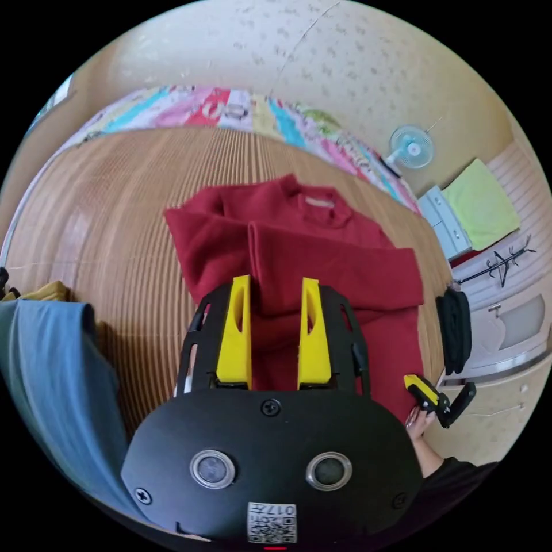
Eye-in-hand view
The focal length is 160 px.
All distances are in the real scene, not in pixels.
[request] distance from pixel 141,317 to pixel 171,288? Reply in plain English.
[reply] It's about 2.2 inches.
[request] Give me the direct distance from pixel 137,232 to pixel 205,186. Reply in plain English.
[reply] The distance is about 5.9 inches.
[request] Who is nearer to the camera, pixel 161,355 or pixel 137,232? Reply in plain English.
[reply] The closer one is pixel 161,355.
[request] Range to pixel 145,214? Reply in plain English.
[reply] I'd estimate 7.8 inches.
